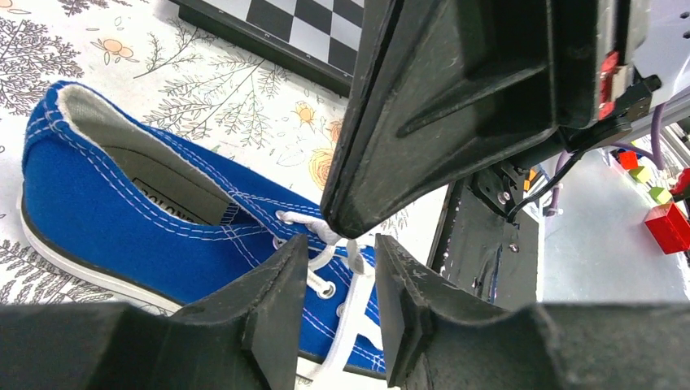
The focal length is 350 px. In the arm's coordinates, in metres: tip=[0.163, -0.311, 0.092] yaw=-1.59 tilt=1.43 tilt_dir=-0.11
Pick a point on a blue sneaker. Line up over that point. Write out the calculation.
Blue sneaker: pixel (154, 218)
Going straight down, the gripper lands at: (341, 242)
Offset right in the picture ~ -0.071 m
Offset up in the picture ~ 0.003 m
Picture right, in the arm's axes = (cos(yaw), sin(yaw)) = (cos(-1.59), sin(-1.59)) = (-0.019, -1.000)
Picture up, in the arm's axes = (-sin(yaw), cos(yaw)) = (1.000, -0.019)
Move = offset right * picture right + offset up * picture up = -0.071 * (-0.019, -1.000) + 0.003 * (1.000, -0.019) = (0.004, 0.071) m
New position = tip + move = (0.163, -0.311) + (0.004, 0.071) = (0.167, -0.240) m
Distance to move = sqrt(0.004**2 + 0.071**2) = 0.071 m
Lined up already (within 0.02 m)? 0.071 >= 0.02, so no
